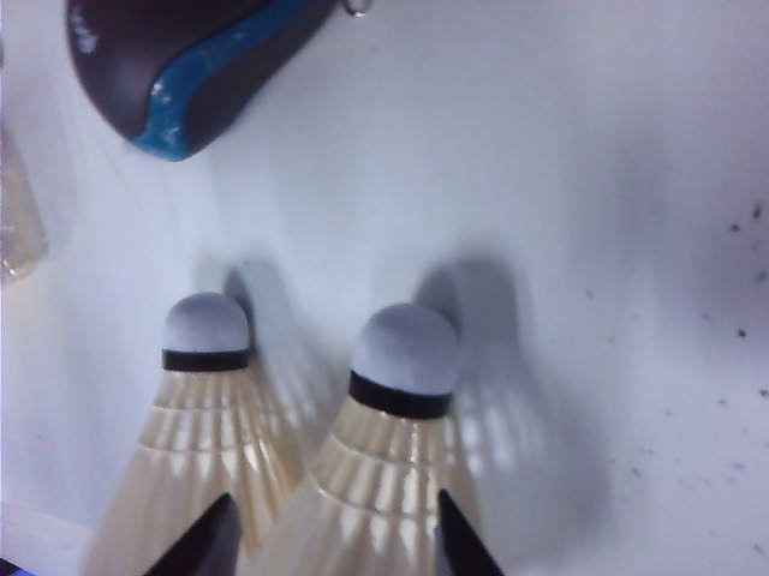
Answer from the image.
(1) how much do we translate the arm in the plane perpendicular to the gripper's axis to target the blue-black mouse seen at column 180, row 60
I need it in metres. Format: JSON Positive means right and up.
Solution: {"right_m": -0.044, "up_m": 0.059}
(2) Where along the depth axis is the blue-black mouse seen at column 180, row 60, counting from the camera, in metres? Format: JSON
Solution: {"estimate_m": 0.135}
